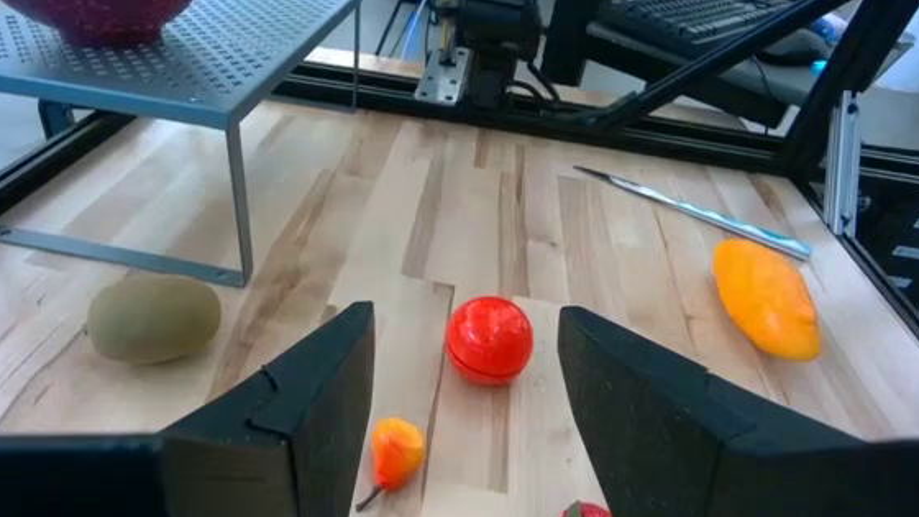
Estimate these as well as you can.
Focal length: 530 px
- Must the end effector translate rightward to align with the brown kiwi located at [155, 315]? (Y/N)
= N
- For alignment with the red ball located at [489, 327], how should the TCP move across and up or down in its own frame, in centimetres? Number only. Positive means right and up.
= (3.1, -10.6)
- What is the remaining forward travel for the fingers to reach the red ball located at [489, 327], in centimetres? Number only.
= 18.3
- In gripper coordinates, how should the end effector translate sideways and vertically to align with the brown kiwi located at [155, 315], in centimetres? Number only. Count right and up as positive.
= (-15.8, -8.9)
